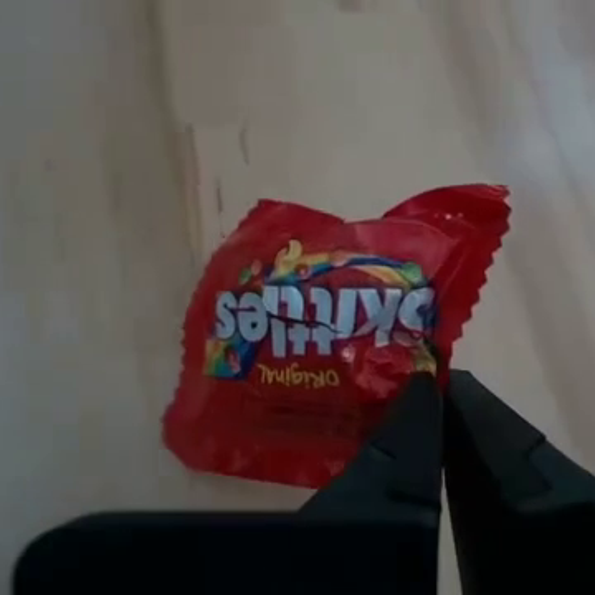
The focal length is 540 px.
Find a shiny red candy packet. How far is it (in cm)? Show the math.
Pixel: (331, 295)
Endpoints: (205, 270), (447, 367)
Span in pixels = sqrt((447 - 205)^2 + (367 - 270)^2) = 261 px
Physical span: about 5.4 cm
Depth = focal length * physical span / span in pixels = 540 * 5.4 / 261 = 11.2 cm
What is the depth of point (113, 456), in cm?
12.6
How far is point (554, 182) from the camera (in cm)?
23.0
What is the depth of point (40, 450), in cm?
12.1
